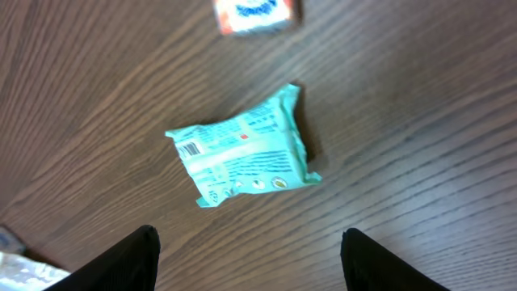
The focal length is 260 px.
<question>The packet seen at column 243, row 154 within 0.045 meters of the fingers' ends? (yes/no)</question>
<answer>No</answer>
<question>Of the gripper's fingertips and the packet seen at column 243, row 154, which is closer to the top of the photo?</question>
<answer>The packet seen at column 243, row 154</answer>
